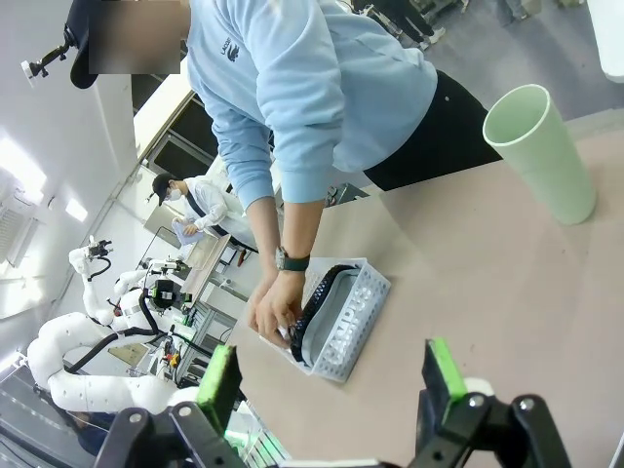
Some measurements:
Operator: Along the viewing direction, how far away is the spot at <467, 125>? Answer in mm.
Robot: 677 mm
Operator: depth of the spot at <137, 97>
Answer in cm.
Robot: 457.5 cm
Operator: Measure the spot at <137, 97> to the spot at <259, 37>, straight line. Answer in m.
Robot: 5.167 m
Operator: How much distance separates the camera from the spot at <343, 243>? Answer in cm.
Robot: 85.2 cm
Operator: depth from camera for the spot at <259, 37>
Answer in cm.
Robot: 48.5 cm
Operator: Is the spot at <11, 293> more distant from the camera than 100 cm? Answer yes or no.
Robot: yes
